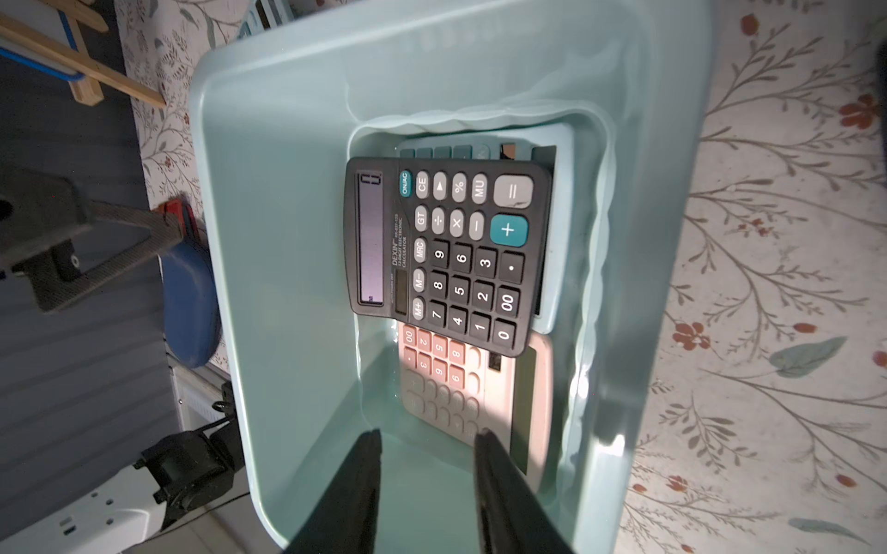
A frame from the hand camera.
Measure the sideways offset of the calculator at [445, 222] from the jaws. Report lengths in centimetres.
right: 0.8 cm
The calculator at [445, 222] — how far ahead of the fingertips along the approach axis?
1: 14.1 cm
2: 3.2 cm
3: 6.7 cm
1: 14.1 cm
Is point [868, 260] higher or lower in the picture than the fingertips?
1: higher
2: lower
1: higher
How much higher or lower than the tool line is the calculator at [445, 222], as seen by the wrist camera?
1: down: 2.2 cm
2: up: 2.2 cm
2: up: 2.2 cm
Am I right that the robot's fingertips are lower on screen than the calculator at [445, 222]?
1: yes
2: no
1: yes
